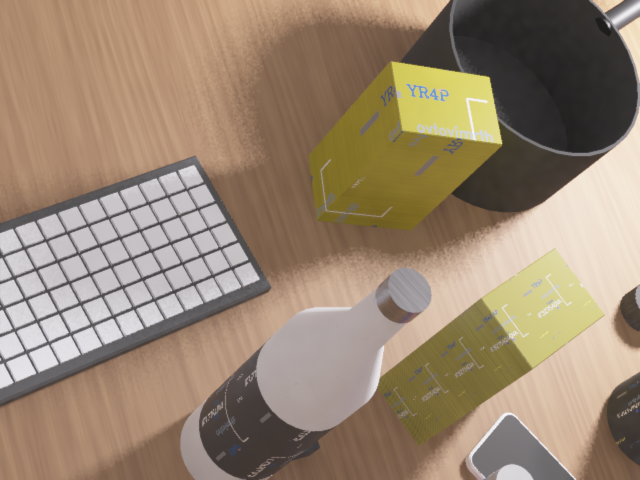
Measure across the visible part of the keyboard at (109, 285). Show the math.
Physical span: about 13.2 cm
Endpoints: (72, 198), (136, 348)
Span in the image = sqrt((136 - 72)^2 + (348 - 198)^2) = 163 px
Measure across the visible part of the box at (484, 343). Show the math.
Physical span: about 6.3 cm
Endpoints: (462, 313), (512, 381)
Span in the image = sqrt((512 - 462)^2 + (381 - 313)^2) = 84 px
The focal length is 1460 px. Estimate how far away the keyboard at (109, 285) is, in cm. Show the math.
Distance = focal length * physical span / span in the image = 1460 * 13.2 / 163 = 118.2 cm
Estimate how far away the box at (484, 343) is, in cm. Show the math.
Distance = focal length * physical span / span in the image = 1460 * 6.3 / 84 = 109.5 cm
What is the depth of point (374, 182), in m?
1.21
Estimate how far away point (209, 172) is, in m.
1.24
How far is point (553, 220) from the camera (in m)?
1.38
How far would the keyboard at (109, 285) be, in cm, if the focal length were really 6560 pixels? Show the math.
Distance = focal length * physical span / span in the image = 6560 * 13.2 / 163 = 531.2 cm
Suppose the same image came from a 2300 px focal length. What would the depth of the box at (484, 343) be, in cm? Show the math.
Distance = focal length * physical span / span in the image = 2300 * 6.3 / 84 = 172.5 cm
